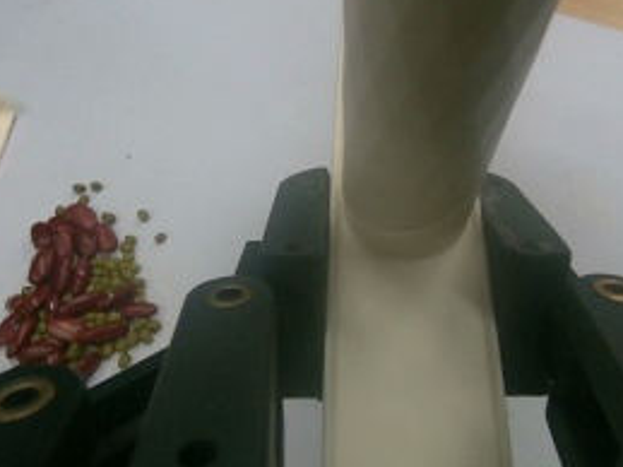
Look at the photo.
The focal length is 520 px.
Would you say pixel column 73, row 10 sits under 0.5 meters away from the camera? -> Yes.
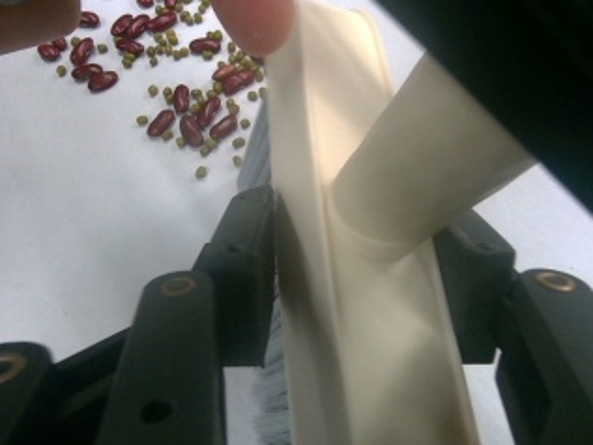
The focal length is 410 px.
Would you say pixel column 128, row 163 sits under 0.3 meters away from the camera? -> Yes.
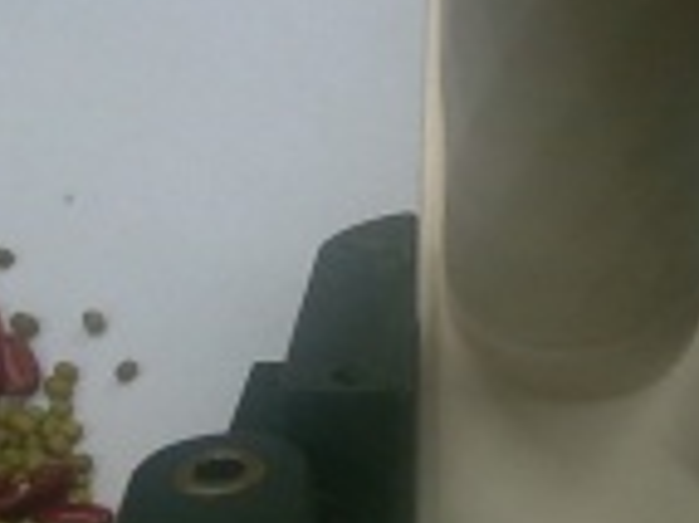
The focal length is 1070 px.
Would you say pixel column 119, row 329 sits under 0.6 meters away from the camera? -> Yes.
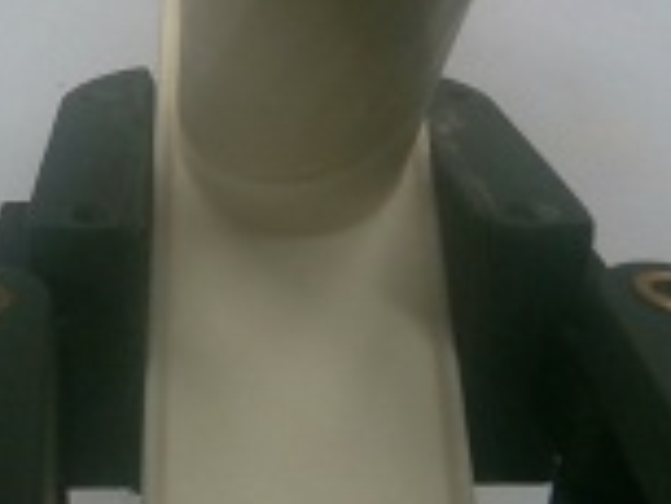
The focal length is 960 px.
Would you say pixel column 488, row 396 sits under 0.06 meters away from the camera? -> No.
